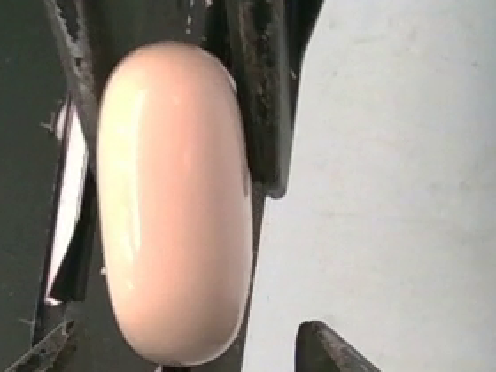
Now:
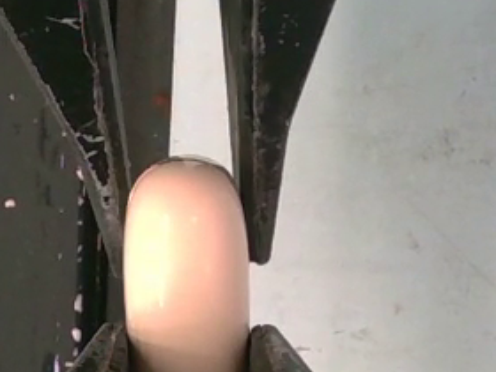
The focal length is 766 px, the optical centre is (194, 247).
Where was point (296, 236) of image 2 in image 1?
[380, 329]
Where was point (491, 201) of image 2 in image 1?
out of view
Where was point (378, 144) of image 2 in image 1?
[471, 242]
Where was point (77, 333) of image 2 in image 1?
out of view
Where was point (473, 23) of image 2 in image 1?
out of view
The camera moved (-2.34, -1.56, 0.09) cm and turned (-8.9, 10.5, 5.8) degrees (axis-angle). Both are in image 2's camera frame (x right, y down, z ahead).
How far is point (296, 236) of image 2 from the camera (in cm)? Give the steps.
Match in image 1: (380, 329)
Lens distortion: small
Without the rotation = (380, 329) rotated by (8.9, -10.5, -5.8) degrees = (237, 197)
Parallax in x = 237 − 296 = -59 px
Pixels from centre = 237 − 194 = 43 px
Depth = (focal length × move right − pixels from centre × move ahead) ÷ parallax = (766 × (-2.34) − 43 × 0.09) ÷ (-59) = (-1792.44 − 3.87) ÷ (-59) = -1796.31 ÷ (-59) = 30.4 cm
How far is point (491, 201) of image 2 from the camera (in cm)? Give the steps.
Match in image 1: out of view, so can't triangulate
Depth by eye ≈ 29.1 cm
